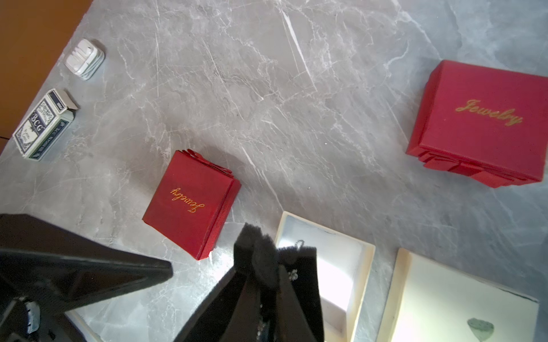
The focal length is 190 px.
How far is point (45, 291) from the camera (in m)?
0.10
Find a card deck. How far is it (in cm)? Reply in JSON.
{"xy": [41, 127], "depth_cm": 31.5}
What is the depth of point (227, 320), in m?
0.09
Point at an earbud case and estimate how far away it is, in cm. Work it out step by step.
Pixel: (86, 59)
Edges: (73, 74), (96, 45)
Apparent span = √((96 - 73)² + (74 - 45)²) = 37 px
Actual span ≈ 6.1 cm
Depth = focal length × actual span / apparent span = 190 × 6.1 / 37 = 31.3 cm
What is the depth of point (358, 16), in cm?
24.8
